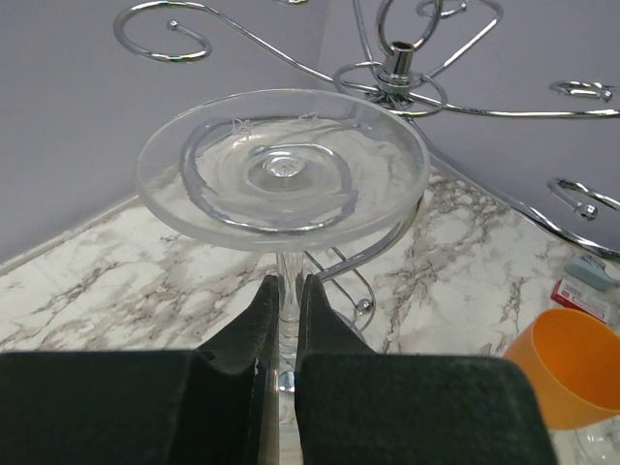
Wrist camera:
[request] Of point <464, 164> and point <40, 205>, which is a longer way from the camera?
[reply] Point <464, 164>
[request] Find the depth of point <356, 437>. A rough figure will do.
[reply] 3cm
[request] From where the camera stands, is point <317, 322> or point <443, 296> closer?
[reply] Point <317, 322>
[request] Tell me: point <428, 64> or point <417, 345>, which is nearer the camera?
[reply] Point <417, 345>
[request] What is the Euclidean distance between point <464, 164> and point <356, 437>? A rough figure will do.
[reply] 77cm
